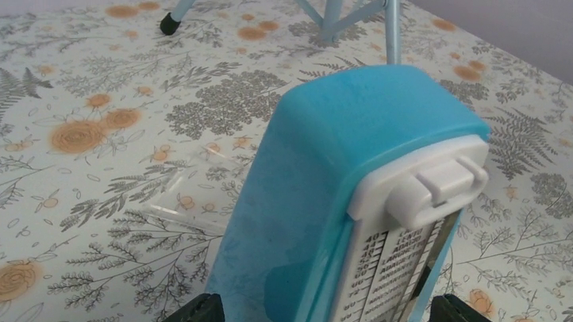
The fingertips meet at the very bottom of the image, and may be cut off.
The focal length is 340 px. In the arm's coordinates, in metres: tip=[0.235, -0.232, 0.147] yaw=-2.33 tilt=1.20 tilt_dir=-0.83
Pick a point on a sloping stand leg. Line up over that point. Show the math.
Sloping stand leg: at (331, 24)
Going straight down, the gripper lands at: (328, 313)
Error right in the picture ≈ 0.019 m
Error up in the picture ≈ 0.394 m
Picture right, in the arm's axes = (cos(yaw), sin(yaw)) = (cos(-2.33), sin(-2.33)) = (-0.688, -0.725)
Picture up, in the arm's axes = (-sin(yaw), cos(yaw)) = (0.725, -0.688)
Move = error right × picture right + error up × picture up = 0.019 × (-0.688, -0.725) + 0.394 × (0.725, -0.688) = (0.273, -0.285) m
Goal = tip + move = (0.235, -0.232) + (0.273, -0.285) = (0.508, -0.517) m
Distance to move = √(0.273² + (-0.285)²) = 0.395 m
Lined up before the move (within 0.02 m)? 0.395 ≥ 0.02, so no
